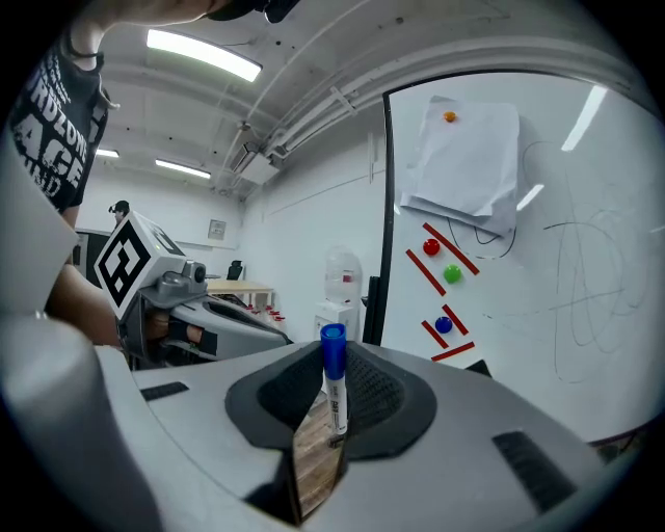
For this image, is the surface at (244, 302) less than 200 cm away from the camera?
No
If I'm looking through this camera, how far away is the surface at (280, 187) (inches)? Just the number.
108.0
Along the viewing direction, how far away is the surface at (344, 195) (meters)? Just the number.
1.667
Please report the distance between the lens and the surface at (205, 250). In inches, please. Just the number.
139.9
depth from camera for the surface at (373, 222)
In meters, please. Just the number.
1.404
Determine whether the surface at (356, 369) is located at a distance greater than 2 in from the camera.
Yes
